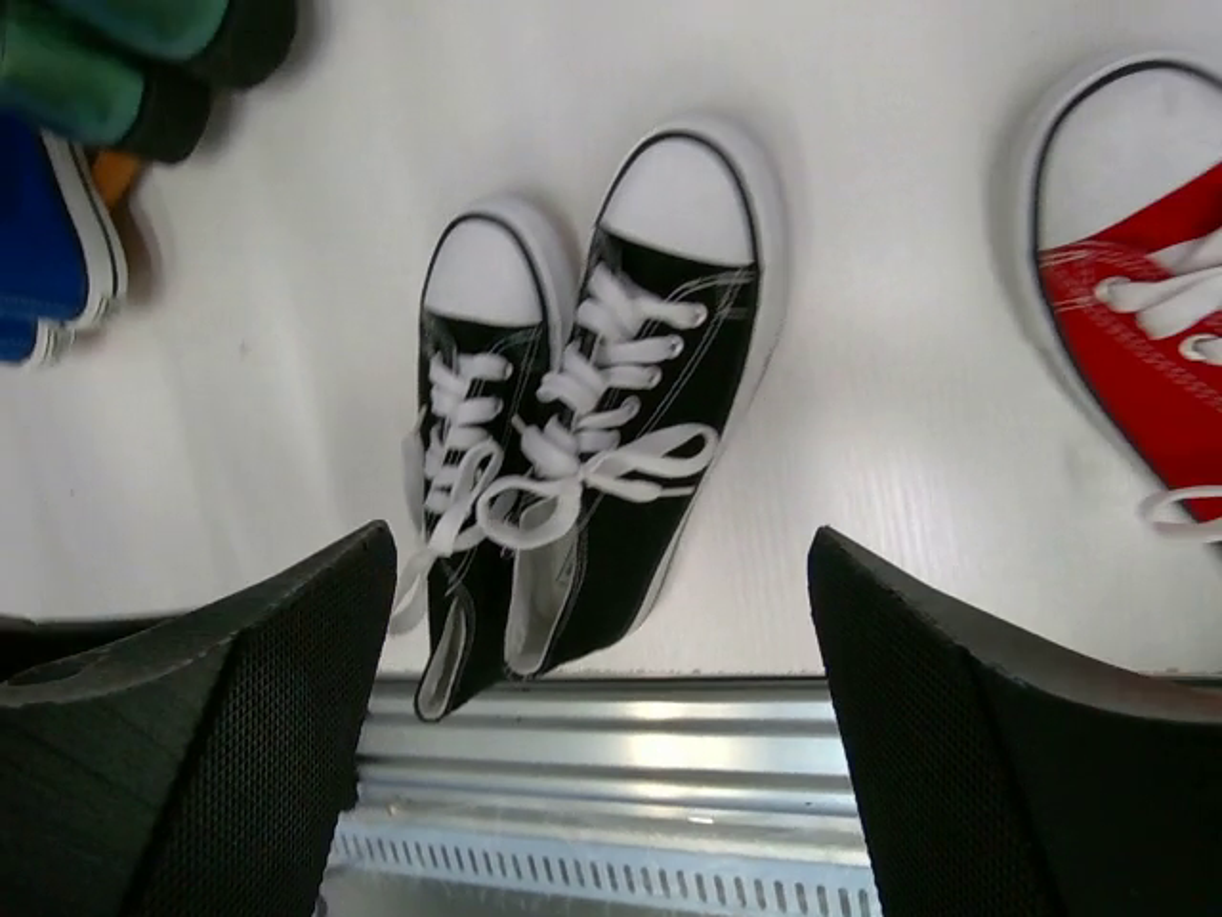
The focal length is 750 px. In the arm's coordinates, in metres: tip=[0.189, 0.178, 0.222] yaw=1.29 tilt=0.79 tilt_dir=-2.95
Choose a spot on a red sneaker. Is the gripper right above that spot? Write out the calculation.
Red sneaker: pixel (1144, 287)
Where the gripper would land: (804, 418)
Error right in the picture ≈ 0.116 m
Error up in the picture ≈ 0.056 m
Picture right, in the arm's axes = (cos(yaw), sin(yaw)) = (cos(1.29), sin(1.29)) = (0.277, 0.961)
Picture up, in the arm's axes = (-sin(yaw), cos(yaw)) = (-0.961, 0.277)
Move = error right × picture right + error up × picture up = 0.116 × (0.277, 0.961) + 0.056 × (-0.961, 0.277) = (-0.022, 0.127) m
Goal = tip + move = (0.189, 0.178) + (-0.022, 0.127) = (0.167, 0.305) m
Length of the move = √((-0.022)² + 0.127²) = 0.129 m
Lined up (within 0.02 m)? 0.129 ≥ 0.02, so no
